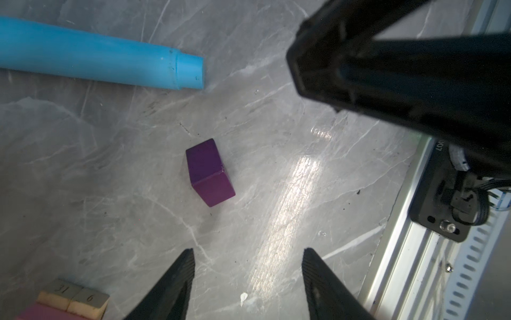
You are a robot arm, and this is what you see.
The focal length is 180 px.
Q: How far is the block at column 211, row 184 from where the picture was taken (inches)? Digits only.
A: 6.1
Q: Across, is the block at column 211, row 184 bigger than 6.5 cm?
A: No.
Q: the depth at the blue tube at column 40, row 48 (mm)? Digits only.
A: 128
